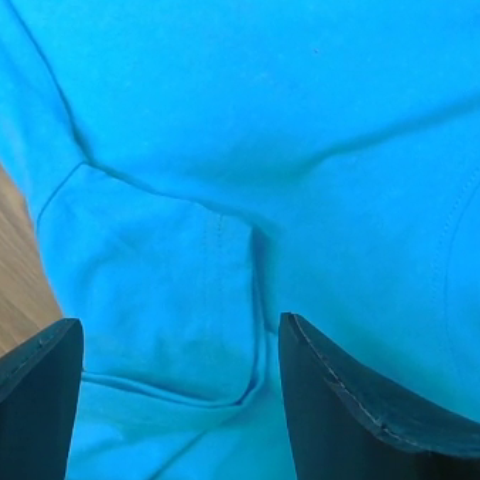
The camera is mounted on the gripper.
- Pulling the t-shirt at pixel (368, 124) to centre it in the picture: is the leading edge its left or right side?
- Left
- Would it be wrong to say the part of the t-shirt at pixel (368, 124) is in the left half of the picture?
- Yes
